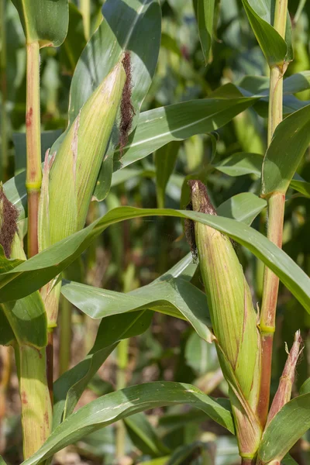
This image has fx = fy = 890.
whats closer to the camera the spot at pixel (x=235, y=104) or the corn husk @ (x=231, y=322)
The corn husk @ (x=231, y=322) is in front.
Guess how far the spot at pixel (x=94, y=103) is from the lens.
About 90.8 cm from the camera.
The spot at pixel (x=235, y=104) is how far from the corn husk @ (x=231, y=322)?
Looks like 29.2 cm.
